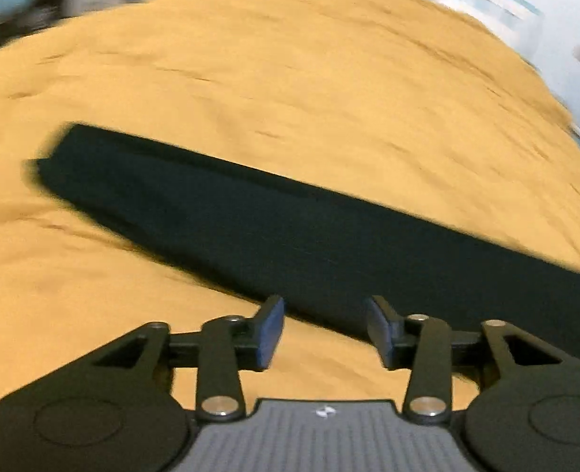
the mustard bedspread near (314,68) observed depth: 66 centimeters
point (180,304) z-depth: 26 centimeters
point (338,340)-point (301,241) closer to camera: Point (338,340)
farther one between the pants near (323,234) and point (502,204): Point (502,204)
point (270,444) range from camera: 5 centimeters
